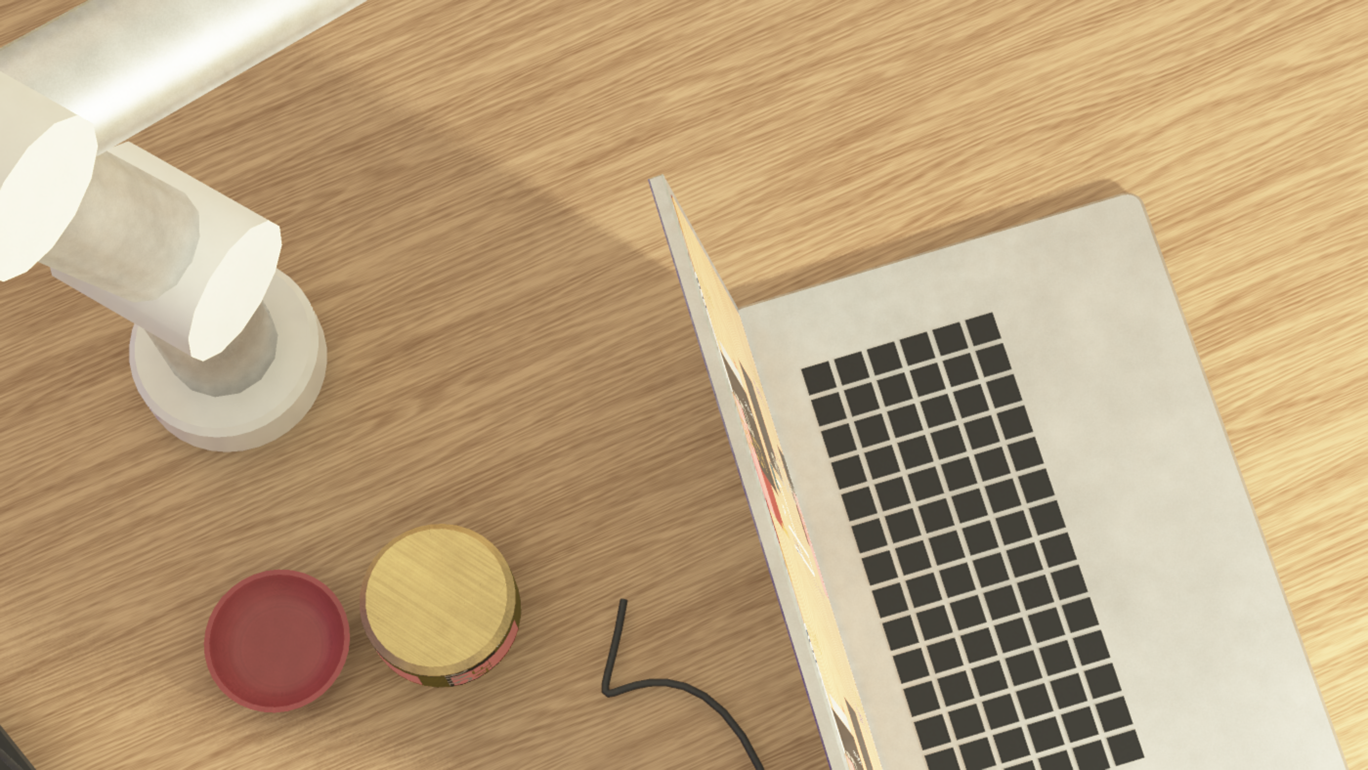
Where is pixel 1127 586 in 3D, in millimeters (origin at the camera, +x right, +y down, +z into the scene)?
(239, 109, 1816)

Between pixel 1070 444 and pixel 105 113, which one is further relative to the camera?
pixel 1070 444

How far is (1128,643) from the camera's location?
180.6cm

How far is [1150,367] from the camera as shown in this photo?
1.855 m

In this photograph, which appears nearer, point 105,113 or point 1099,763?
point 105,113

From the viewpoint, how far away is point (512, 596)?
5.966ft

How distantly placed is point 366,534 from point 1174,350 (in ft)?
1.500

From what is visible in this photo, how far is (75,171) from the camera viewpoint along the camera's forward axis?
1488mm

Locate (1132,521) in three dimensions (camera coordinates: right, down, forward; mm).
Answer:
(243, 74, 1828)

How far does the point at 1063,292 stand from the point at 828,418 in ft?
0.490

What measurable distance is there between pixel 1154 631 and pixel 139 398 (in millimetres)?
582

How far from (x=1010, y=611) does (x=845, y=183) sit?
0.270 m

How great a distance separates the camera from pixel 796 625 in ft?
5.252

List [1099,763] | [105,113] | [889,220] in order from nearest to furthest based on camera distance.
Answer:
[105,113] < [1099,763] < [889,220]

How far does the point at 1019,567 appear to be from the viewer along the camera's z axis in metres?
1.823

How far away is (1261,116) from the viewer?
1910 mm

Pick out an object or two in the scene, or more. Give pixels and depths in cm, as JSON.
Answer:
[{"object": "laptop", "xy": [1007, 508], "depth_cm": 183.4}]

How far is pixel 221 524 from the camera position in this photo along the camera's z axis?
187.8 cm
